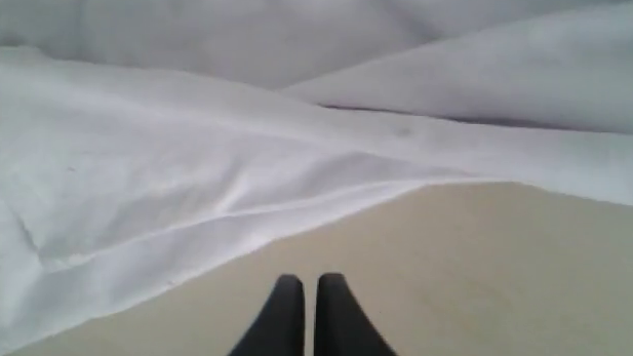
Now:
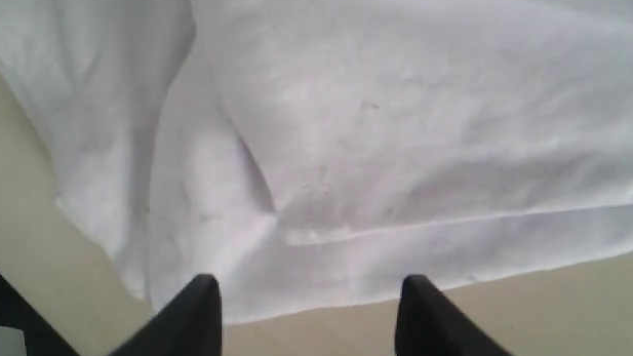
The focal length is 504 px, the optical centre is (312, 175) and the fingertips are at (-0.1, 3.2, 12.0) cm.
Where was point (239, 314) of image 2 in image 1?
[31, 331]
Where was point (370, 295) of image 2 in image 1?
[116, 305]
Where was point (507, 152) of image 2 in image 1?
[152, 192]
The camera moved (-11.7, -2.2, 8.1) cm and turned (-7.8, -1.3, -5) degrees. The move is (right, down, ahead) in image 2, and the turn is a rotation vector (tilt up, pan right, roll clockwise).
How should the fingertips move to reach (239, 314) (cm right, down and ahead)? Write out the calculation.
Match in image 1: (31, 331)
Lens distortion: small
Without the rotation = (31, 331) rotated by (7.8, 1.3, 5) degrees = (44, 234)
Parallax in x = 44 - 239 = -195 px
Pixels from centre = 44 - 312 = -268 px
Depth = (focal length * move right - pixels from centre * move ahead) / parallax = (504 * (-11.7) - (-268) * 8.1) / (-195) = (-5896.8 - (-2170.8)) / (-195) = -3726 / (-195) = 19.1 cm
Right of the camera = (x - centre x) * depth / focal length = (239 - 312) * 19.1 / 504 = -2.8 cm
Down from the camera = (y - centre y) * depth / focal length = (314 - 175) * 19.1 / 504 = 5.3 cm
Offset = (right, down, depth) - fingertips = (-2.8, 5.3, 19.1) - (-0.1, 3.2, 12.0) = (-2.7, 2.1, 7.1) cm
If I closed now, would that point be between the fingertips? no
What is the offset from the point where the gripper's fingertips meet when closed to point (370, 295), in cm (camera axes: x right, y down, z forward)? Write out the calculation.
Match in image 1: (116, 305)
Lens distortion: small
Without the rotation = (116, 305) rotated by (7.8, 1.3, 5) degrees = (126, 217)
Parallax in x = 126 - 370 = -244 px
Pixels from centre = 126 - 312 = -186 px
Depth = (focal length * move right - pixels from centre * move ahead) / parallax = (504 * (-11.7) - (-186) * 8.1) / (-244) = (-5896.8 - (-1506.6)) / (-244) = -4390.2 / (-244) = 18.0 cm
Right of the camera = (x - centre x) * depth / focal length = (370 - 312) * 18.0 / 504 = 2.1 cm
Down from the camera = (y - centre y) * depth / focal length = (295 - 175) * 18.0 / 504 = 4.3 cm
Offset = (right, down, depth) - fingertips = (2.1, 4.3, 18.0) - (-0.1, 3.2, 12.0) = (2.2, 1.1, 6.0) cm
If I closed now, would that point be between the fingertips? no
